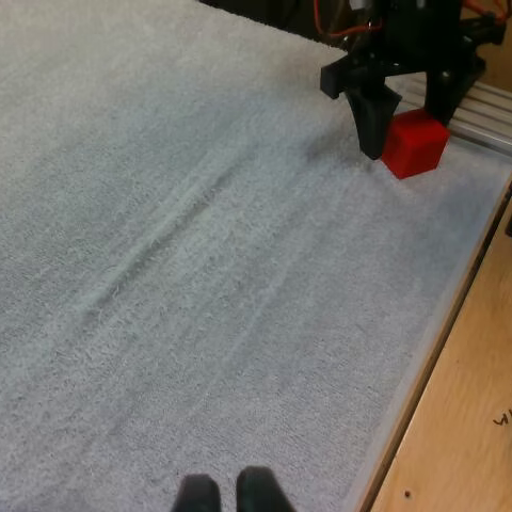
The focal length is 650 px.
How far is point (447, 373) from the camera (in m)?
0.41
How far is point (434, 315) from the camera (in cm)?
43.4
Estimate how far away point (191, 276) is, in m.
0.45
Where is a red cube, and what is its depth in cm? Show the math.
Pixel: (417, 138)
Opposite edges: (387, 134), (441, 155)
Apparent size = sqrt((441 - 387)^2 + (155 - 134)^2) = 58 px
Physical size: about 4.5 cm
Depth = focal length * physical size / apparent size = 650 * 4.5 / 58 = 50.4 cm
